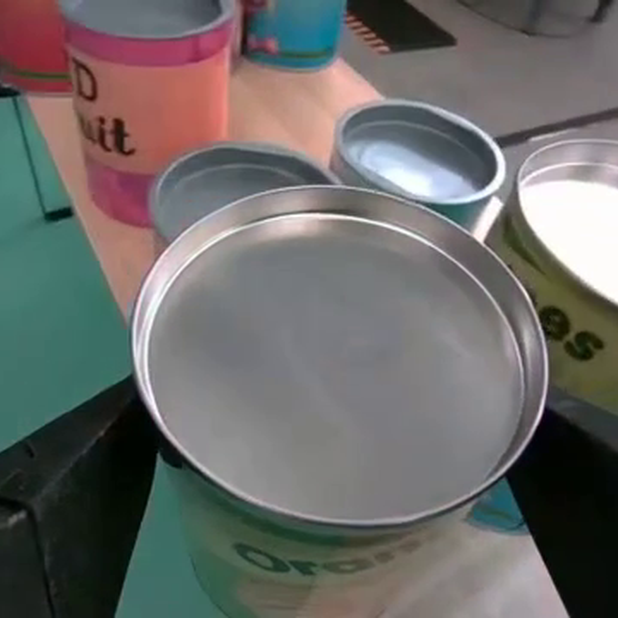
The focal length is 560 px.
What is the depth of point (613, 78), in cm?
258.2
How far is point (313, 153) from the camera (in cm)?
29.1
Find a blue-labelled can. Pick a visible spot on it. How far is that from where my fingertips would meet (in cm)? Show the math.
Where the fingertips would meet: pixel (343, 405), depth ≈ 10.9 cm
Blue-labelled can: pixel (294, 26), depth ≈ 32.7 cm
Ahead = object depth − fingertip depth = 32.7 − 10.9 = 21.8 cm
Right of the fingertips ≈ -0.7 cm
Down from the fingertips ≈ -18.5 cm
Straight-line distance = √(ahead² + right² + down²) = √(21.8² + (-0.7)² + (-18.5)²) = 28.6 cm
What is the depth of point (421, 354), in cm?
9.2
